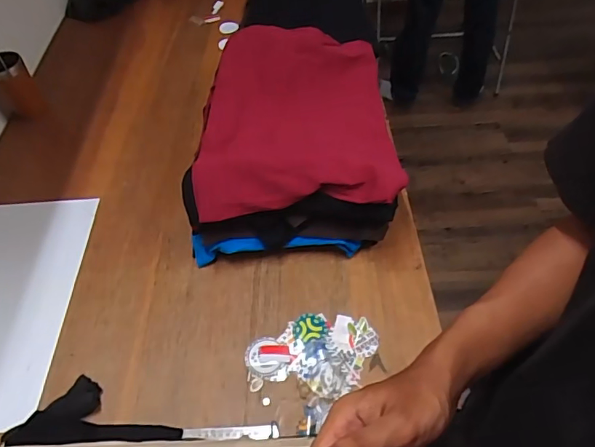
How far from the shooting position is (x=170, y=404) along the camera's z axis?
2.270ft

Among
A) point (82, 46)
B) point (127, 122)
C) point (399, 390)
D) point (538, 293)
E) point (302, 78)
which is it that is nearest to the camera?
point (399, 390)

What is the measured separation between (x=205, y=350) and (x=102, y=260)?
267 millimetres

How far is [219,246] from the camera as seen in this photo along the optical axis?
0.783 meters

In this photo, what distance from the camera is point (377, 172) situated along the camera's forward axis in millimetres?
733

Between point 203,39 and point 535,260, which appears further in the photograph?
point 203,39

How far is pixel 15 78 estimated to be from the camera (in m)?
0.975

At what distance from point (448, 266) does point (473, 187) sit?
409 mm

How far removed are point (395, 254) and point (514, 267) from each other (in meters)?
0.384

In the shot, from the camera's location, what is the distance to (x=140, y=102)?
1.075 m

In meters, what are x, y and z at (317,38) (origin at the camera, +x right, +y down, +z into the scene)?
(0.045, -0.412, 0.976)

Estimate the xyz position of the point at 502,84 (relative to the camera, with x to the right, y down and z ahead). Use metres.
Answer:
(1.044, -0.711, 2.240)

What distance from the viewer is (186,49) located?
3.808ft

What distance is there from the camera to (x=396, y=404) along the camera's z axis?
1.087 feet

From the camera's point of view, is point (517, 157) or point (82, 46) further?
point (517, 157)

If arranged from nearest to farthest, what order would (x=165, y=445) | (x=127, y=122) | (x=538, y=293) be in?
(x=538, y=293), (x=165, y=445), (x=127, y=122)

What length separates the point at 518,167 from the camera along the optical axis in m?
1.932

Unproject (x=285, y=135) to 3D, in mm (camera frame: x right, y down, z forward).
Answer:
(-21, -158, 799)

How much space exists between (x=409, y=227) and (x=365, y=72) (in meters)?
0.372

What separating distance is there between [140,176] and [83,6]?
0.689 metres

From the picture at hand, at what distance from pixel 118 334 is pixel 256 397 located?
0.249 meters

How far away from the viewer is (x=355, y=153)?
0.774 m

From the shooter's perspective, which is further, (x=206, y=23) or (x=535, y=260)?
(x=206, y=23)
